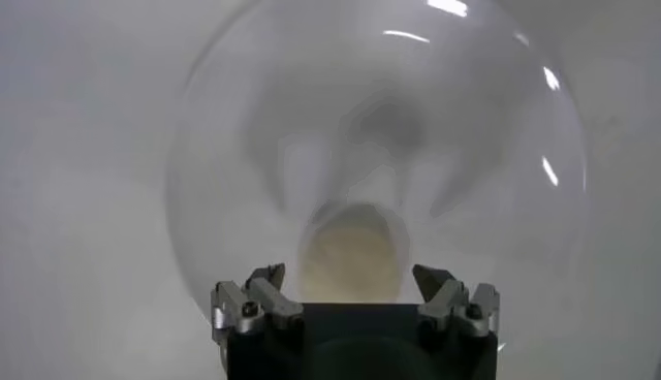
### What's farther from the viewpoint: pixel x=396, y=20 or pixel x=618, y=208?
pixel x=618, y=208

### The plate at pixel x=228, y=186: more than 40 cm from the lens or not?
Nope.

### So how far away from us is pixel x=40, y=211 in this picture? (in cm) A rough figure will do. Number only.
26

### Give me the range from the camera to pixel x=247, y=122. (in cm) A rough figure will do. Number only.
25

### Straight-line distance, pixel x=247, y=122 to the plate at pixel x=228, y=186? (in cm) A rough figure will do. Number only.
5

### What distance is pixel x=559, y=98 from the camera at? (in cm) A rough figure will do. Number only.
27

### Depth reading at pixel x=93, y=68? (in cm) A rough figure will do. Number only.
25

